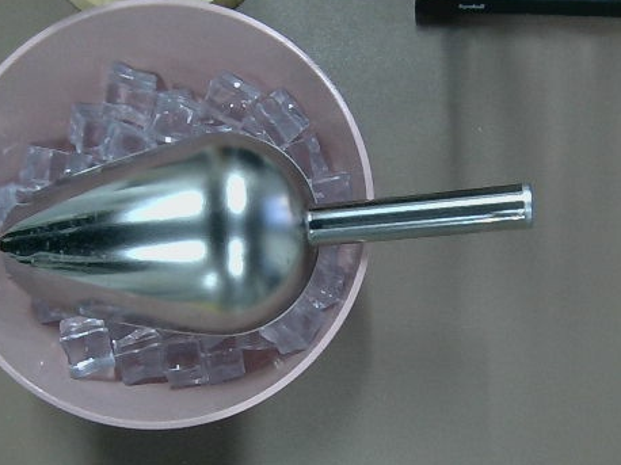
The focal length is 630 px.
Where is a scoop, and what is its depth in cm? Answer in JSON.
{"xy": [193, 236], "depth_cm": 27.3}
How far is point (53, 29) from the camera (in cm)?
29.0
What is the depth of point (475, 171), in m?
0.384
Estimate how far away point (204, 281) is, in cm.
27.6
